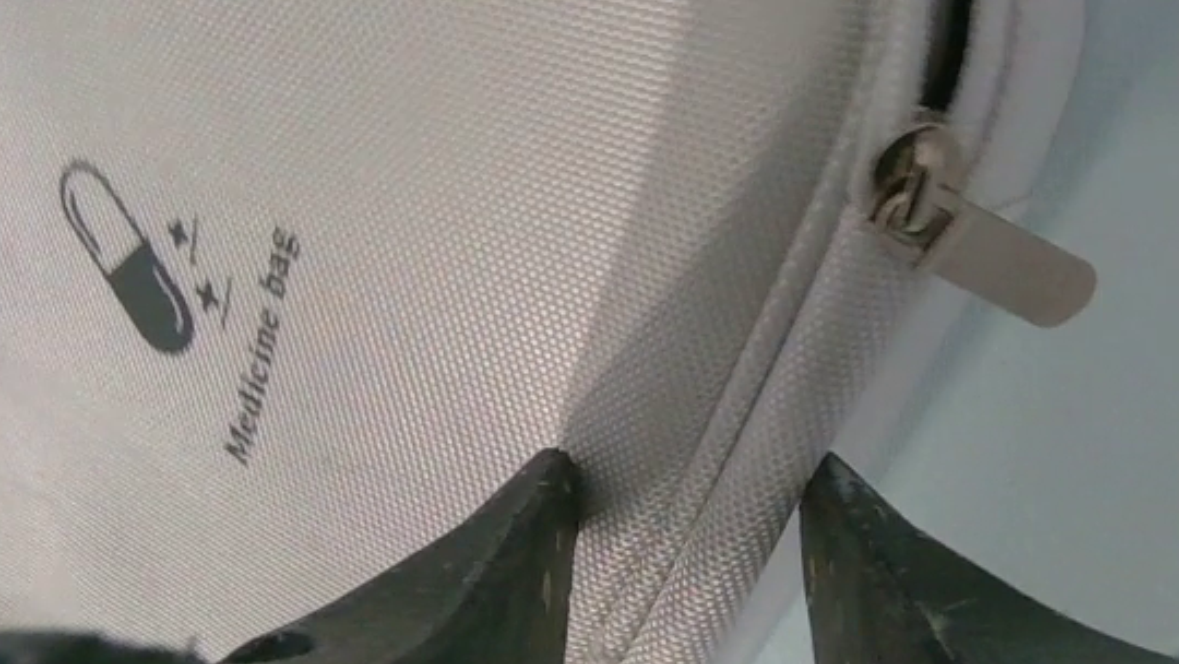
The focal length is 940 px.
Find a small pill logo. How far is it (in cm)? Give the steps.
Position in the image: (101, 219)
Endpoints: (68, 169), (182, 347)
Size in the image = √((182 - 68)² + (347 - 169)²) = 211 px
True size ≈ 4.2 cm
Depth = focal length × true size / size in the image = 940 × 4.2 / 211 = 18.7 cm
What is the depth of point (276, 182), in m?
0.160
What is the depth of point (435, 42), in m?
0.141
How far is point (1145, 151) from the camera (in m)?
0.175
